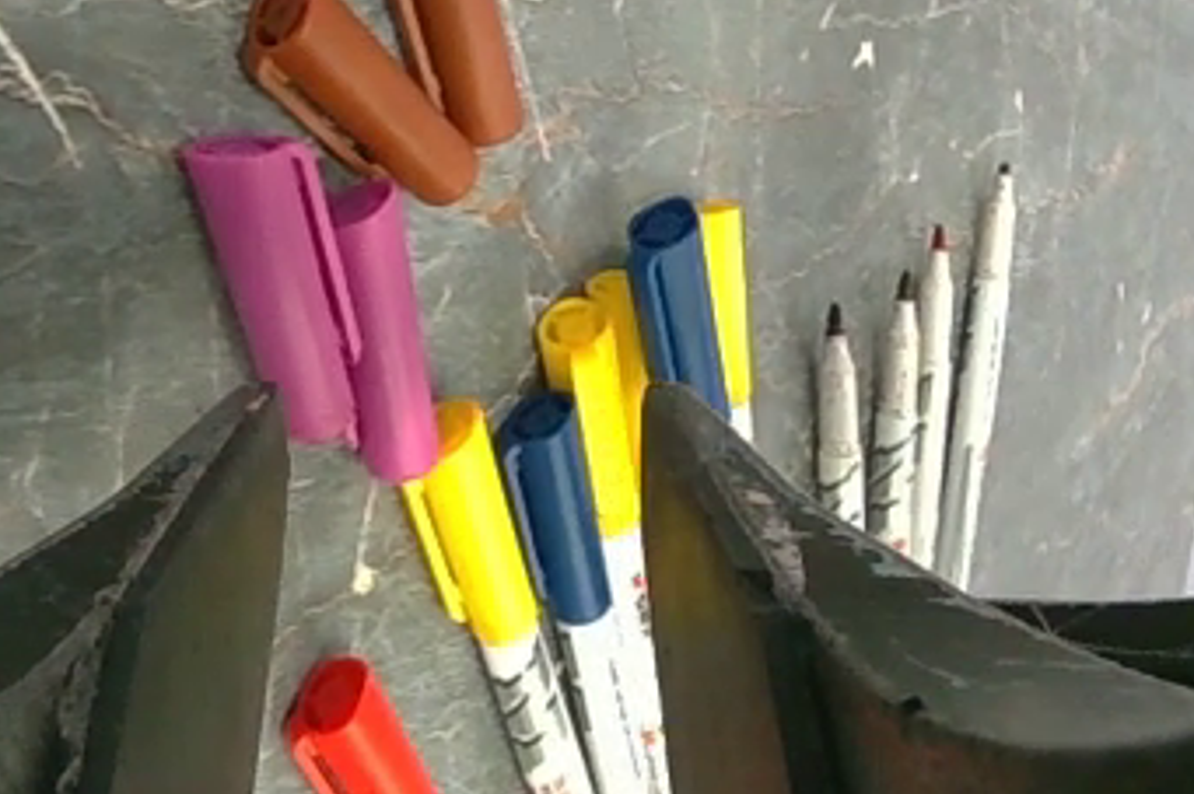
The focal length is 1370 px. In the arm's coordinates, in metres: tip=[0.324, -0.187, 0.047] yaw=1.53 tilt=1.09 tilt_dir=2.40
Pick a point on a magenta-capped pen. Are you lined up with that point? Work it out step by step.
Magenta-capped pen: at (260, 190)
Going straight down, the gripper lands at: (265, 374)
Gap right in the picture ≈ -0.005 m
Gap up in the picture ≈ 0.023 m
Picture right, in the arm's axes = (cos(yaw), sin(yaw)) = (cos(1.53), sin(1.53)) = (0.041, 0.999)
Picture up, in the arm's axes = (-sin(yaw), cos(yaw)) = (-0.999, 0.041)
Move = gap right · picture right + gap up · picture up = -0.005 · (0.041, 0.999) + 0.023 · (-0.999, 0.041) = (-0.023, -0.004) m
Goal = tip + move = (0.324, -0.187) + (-0.023, -0.004) = (0.301, -0.191) m
Distance to move = √((-0.023)² + (-0.004)²) = 0.023 m
Lined up (within 0.02 m)? 0.023 ≥ 0.02, so no
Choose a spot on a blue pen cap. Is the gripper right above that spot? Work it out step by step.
Blue pen cap: at (540, 442)
Going straight down, the gripper lands at: (265, 374)
Gap right in the picture ≈ 0.055 m
Gap up in the picture ≈ -0.022 m
Picture right, in the arm's axes = (cos(yaw), sin(yaw)) = (cos(1.53), sin(1.53)) = (0.041, 0.999)
Picture up, in the arm's axes = (-sin(yaw), cos(yaw)) = (-0.999, 0.041)
Move = gap right · picture right + gap up · picture up = 0.055 · (0.041, 0.999) + (-0.022) · (-0.999, 0.041) = (0.024, 0.054) m
Goal = tip + move = (0.324, -0.187) + (0.024, 0.054) = (0.348, -0.133) m
Distance to move = √(0.024² + 0.054²) = 0.059 m
Lined up (within 0.02 m)? 0.059 ≥ 0.02, so no
